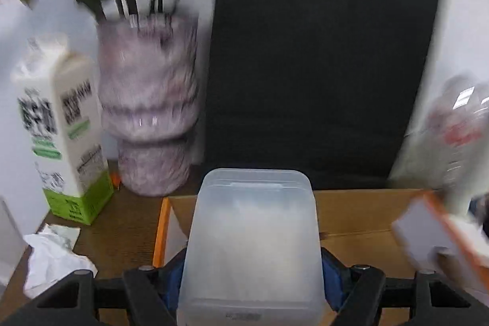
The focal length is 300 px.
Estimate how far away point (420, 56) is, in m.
0.28
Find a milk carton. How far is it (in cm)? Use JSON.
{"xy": [59, 137], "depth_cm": 26.5}
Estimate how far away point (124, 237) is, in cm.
33.1
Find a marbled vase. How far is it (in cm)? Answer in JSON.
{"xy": [151, 105], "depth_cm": 31.4}
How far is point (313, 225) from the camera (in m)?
0.13
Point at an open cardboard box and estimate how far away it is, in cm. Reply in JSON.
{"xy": [358, 209], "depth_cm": 35.0}
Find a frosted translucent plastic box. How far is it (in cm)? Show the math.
Pixel: (252, 253)
Opposite edges: (186, 250), (320, 254)
Span in pixels = √((320 − 186)² + (254 − 250)²) = 134 px
True span ≈ 5.7 cm
Distance from the camera = focal length × true span ÷ span in pixels = 300 × 5.7 ÷ 134 = 12.8 cm
